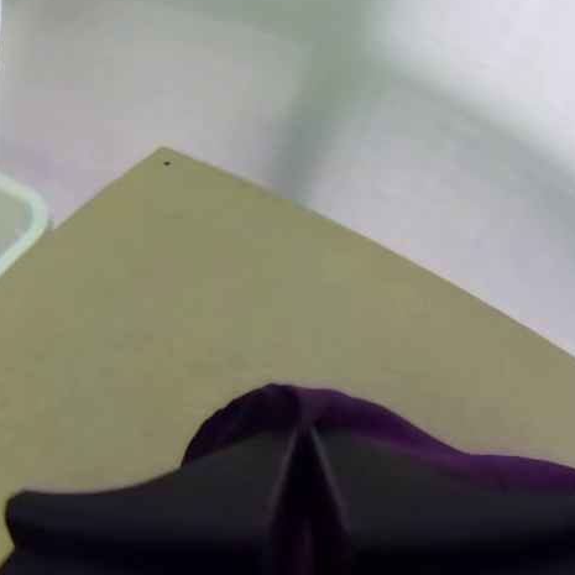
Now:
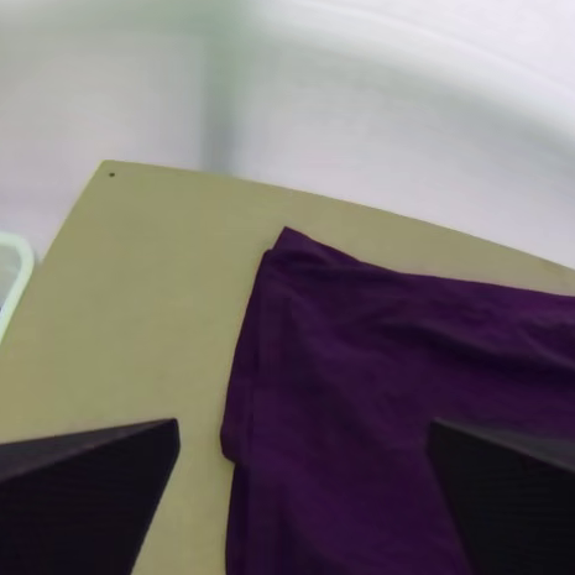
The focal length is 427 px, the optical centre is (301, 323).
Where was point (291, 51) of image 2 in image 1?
[402, 85]
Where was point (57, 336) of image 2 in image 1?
[39, 322]
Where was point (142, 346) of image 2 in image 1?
[141, 369]
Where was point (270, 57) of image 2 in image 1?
[377, 86]
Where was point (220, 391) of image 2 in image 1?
hidden
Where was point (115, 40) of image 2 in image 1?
[214, 20]
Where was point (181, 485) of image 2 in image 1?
hidden
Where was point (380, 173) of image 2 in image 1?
[459, 252]
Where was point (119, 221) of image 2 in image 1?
[158, 215]
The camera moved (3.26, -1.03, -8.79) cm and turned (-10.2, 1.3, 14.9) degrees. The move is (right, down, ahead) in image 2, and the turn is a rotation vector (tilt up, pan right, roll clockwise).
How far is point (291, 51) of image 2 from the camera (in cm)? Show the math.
In image 1: (402, 85)
Lens distortion: too large to triangulate
Estimated depth ~ 41.5 cm
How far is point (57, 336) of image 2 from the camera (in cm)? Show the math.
In image 1: (39, 322)
Lens distortion: too large to triangulate
Estimated depth ~ 33.7 cm
